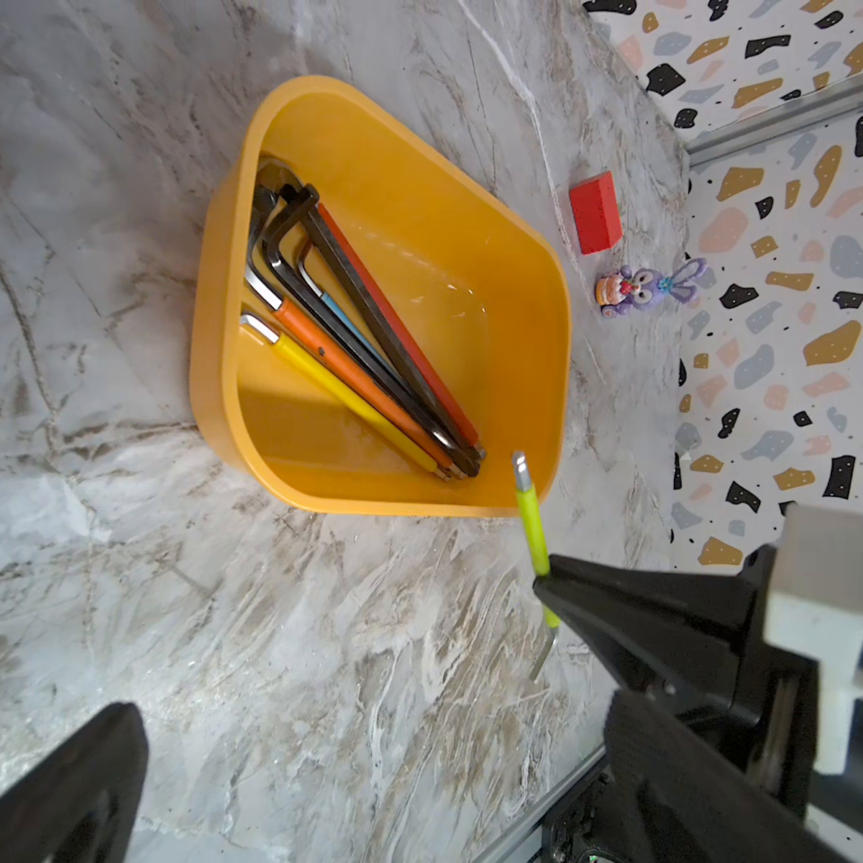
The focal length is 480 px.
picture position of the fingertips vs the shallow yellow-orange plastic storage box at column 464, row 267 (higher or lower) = Lower.
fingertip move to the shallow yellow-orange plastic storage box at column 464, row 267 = 59 mm right; 43 mm up; 280 mm forward.
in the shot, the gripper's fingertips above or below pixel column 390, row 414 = Below.
